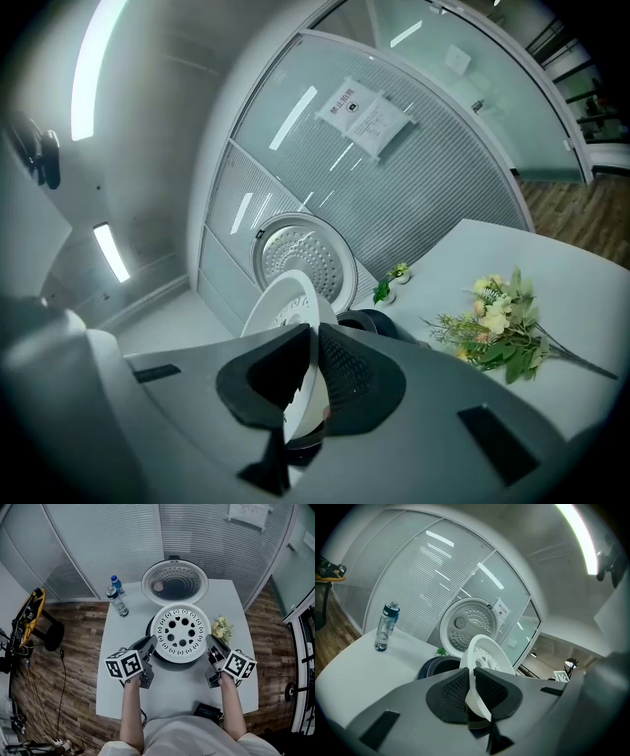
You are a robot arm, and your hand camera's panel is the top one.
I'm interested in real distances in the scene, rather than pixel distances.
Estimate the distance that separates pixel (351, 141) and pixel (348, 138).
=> about 1.2 inches
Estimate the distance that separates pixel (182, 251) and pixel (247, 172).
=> about 93.0 inches
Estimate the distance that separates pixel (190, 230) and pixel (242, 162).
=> about 61.6 inches
